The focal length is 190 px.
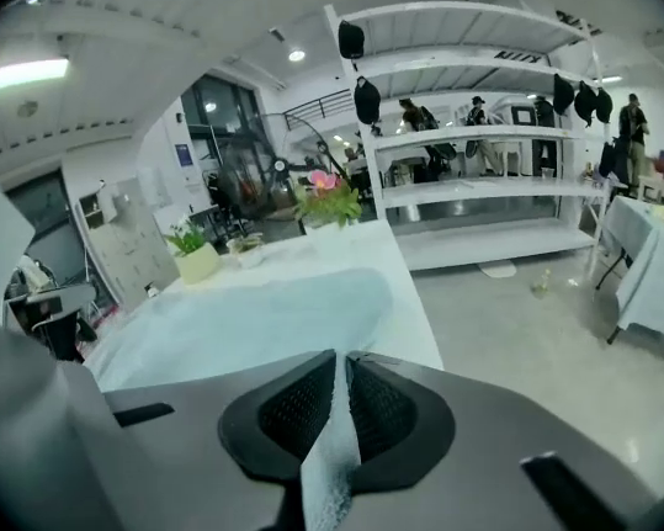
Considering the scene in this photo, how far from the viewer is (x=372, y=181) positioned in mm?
1056

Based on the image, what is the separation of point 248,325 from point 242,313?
39 millimetres

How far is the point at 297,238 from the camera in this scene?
0.538 metres

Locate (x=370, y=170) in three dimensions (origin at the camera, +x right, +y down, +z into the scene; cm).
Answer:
(22.5, -57.0, 102.5)

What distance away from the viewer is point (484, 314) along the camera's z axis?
91.1cm

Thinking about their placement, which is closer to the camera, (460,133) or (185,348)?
(185,348)

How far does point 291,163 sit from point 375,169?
23.44 inches

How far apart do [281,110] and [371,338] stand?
812.3 centimetres

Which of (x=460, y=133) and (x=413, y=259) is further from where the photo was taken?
(x=413, y=259)

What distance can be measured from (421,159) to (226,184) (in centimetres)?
356.0

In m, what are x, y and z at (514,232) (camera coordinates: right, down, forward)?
(1.634, -0.294, 1.230)

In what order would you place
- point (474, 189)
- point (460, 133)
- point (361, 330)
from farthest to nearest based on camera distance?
point (474, 189) > point (460, 133) > point (361, 330)

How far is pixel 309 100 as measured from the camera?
5243mm

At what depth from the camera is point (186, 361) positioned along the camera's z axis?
20.1cm

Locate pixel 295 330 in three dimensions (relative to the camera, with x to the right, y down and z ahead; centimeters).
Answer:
(-4.4, 7.7, 21.2)

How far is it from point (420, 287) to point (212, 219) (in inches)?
148.82

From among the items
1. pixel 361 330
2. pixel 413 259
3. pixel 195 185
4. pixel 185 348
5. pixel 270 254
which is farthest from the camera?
pixel 195 185

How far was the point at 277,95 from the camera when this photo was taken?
5.236m

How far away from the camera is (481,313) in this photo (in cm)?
92.9

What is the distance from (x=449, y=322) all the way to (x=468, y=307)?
0.188 metres

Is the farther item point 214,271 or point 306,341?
point 214,271

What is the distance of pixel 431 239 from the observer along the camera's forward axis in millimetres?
1507

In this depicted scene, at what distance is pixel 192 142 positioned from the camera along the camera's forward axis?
312.7 cm
